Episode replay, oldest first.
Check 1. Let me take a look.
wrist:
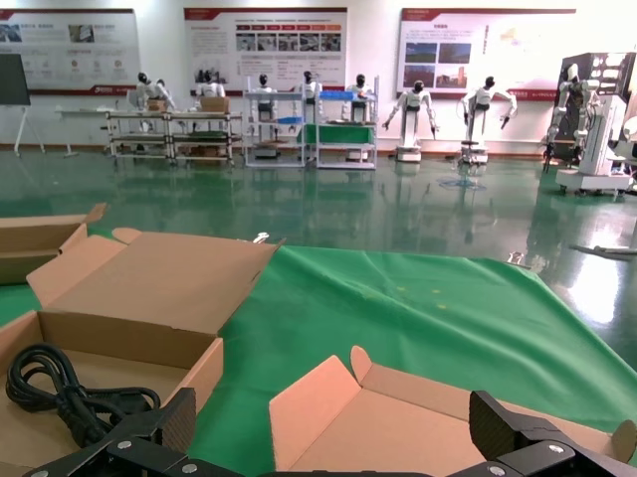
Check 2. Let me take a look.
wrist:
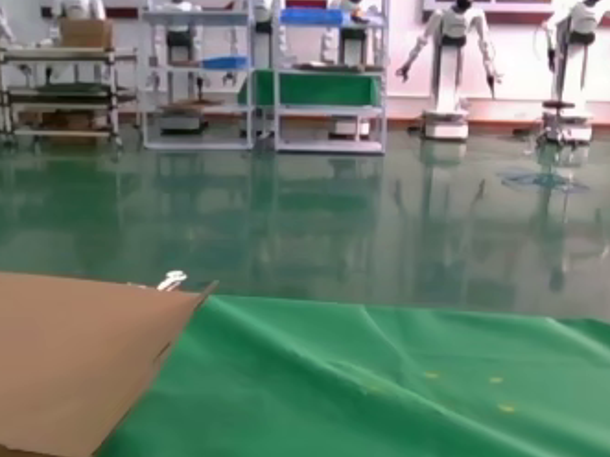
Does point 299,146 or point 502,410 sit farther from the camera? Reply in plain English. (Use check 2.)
Between point 299,146 and point 502,410, the more distant from the lens is point 299,146.
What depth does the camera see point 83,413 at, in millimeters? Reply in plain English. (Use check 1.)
Point 83,413 lies at roughly 338mm from the camera.
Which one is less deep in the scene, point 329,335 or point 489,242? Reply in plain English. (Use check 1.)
Comparing point 329,335 and point 489,242, the smaller distance from the camera belongs to point 329,335.
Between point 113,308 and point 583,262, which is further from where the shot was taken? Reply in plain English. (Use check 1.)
Of point 583,262 and point 113,308, the more remote from the camera is point 583,262.
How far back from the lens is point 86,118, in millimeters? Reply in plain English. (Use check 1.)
Measured from the camera, point 86,118 is 5811mm away.
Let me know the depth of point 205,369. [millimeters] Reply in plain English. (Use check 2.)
Looking through the camera, point 205,369 is about 644mm away.
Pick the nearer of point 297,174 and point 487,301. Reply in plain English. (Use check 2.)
Between point 297,174 and point 487,301, the lens is nearest to point 487,301.
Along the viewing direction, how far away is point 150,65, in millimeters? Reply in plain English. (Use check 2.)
Looking through the camera, point 150,65 is about 5253mm away.
